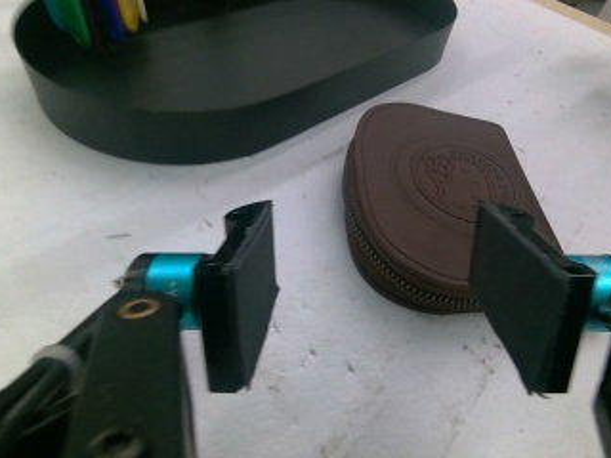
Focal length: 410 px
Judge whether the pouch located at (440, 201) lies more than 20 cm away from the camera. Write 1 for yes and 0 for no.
0
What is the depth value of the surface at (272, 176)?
20.1 cm
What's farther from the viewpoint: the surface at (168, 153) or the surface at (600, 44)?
the surface at (600, 44)
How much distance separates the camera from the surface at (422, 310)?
15.7 cm
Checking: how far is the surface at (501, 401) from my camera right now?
13.7 cm
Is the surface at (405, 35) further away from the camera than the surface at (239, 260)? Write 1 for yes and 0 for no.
1
